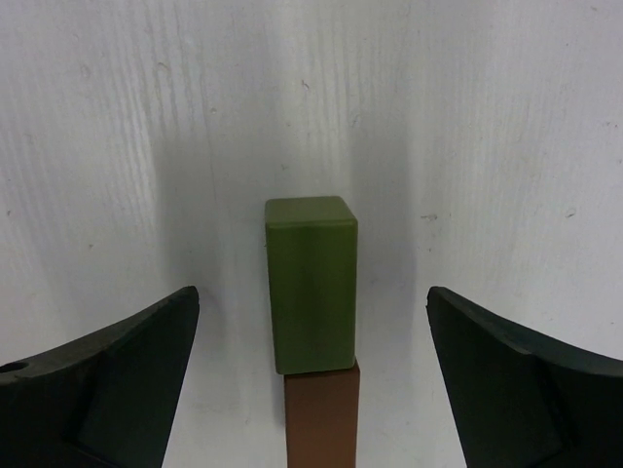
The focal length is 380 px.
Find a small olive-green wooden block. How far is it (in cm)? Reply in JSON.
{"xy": [310, 231], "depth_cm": 11.8}
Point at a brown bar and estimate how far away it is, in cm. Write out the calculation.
Position in the image: (321, 399)
Edge pixels: (285, 414), (357, 414)
Size in the image = 357 - 285 = 72 px
Physical size ≈ 2.9 cm
Depth = focal length × physical size / size in the image = 380 × 2.9 / 72 = 15.3 cm
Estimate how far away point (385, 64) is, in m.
0.132
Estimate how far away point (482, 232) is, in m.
0.161
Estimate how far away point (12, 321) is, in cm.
14.9
